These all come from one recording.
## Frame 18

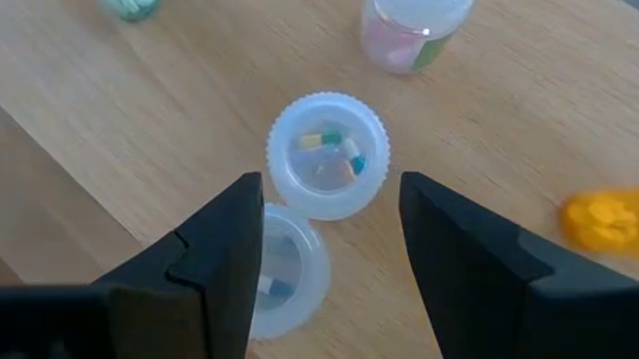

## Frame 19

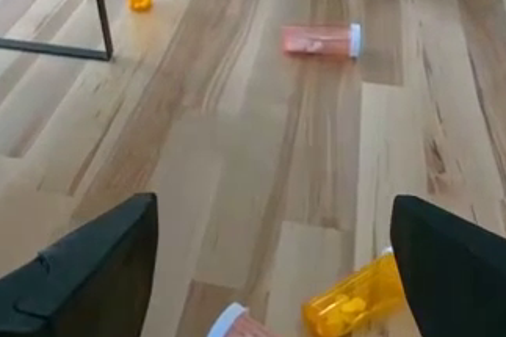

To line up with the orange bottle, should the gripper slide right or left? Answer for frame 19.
right
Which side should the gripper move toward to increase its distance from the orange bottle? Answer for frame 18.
left
